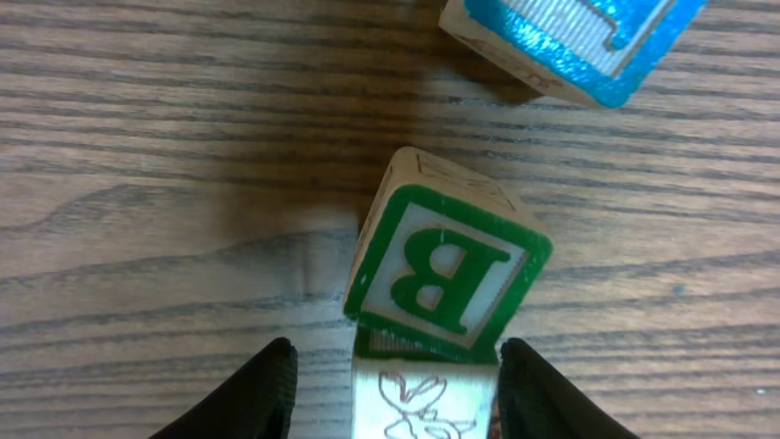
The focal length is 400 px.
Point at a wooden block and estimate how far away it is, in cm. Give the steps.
Location: (423, 395)
Endpoints: (353, 383), (496, 388)
Size in the image = sqrt((496 - 353)^2 + (388 - 383)^2) = 143 px
Actual size ≈ 2.8 cm
Distance from the camera = focal length * actual size / size in the image = 400 * 2.8 / 143 = 7.8 cm
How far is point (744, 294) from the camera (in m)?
0.104
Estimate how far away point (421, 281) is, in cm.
7.0
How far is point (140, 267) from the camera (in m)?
0.107
